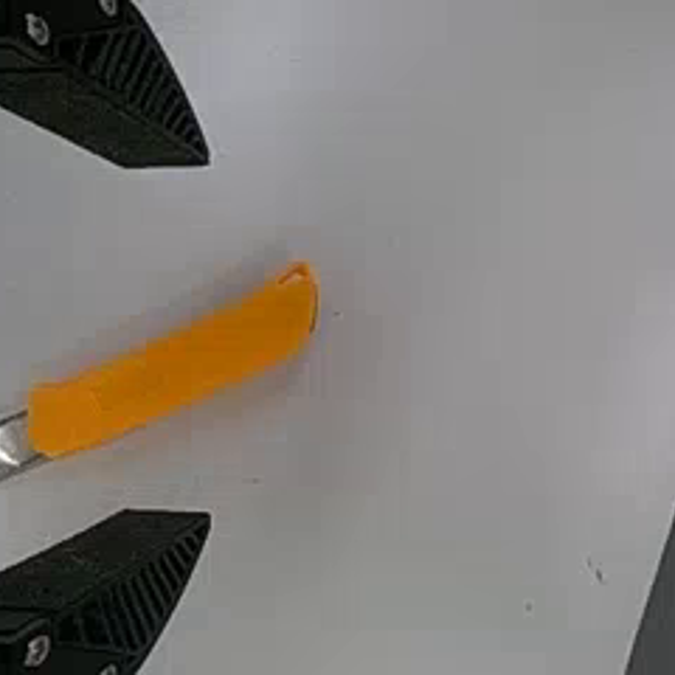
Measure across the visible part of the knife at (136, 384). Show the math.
Physical size ≈ 2.9 cm
Edges: (122, 355), (154, 421)
Apparent size = √((154 - 122)² + (421 - 355)²) = 73 px
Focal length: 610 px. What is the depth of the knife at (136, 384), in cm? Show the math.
Distance = focal length · physical size / apparent size = 610 · 2.9 / 73 = 24.2 cm
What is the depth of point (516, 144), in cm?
37.6
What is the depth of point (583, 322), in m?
0.361
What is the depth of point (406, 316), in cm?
31.5
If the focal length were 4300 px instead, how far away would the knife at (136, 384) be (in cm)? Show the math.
Distance = focal length · physical size / apparent size = 4300 · 2.9 / 73 = 170.8 cm
